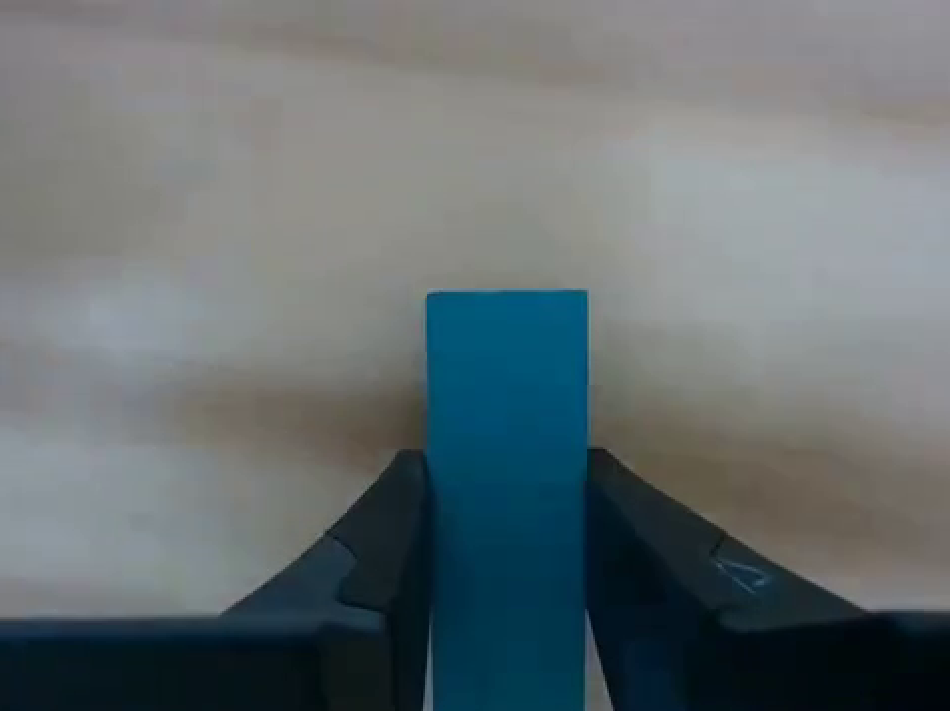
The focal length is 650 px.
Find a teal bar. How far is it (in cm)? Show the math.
Location: (506, 461)
Endpoints: (433, 505), (584, 505)
Size in the image = 584 − 433 = 151 px
Real size ≈ 2.0 cm
Distance = focal length × real size ÷ size in the image = 650 × 2.0 ÷ 151 = 8.6 cm
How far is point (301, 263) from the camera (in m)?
0.11
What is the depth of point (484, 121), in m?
0.10
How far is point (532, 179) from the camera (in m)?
0.10
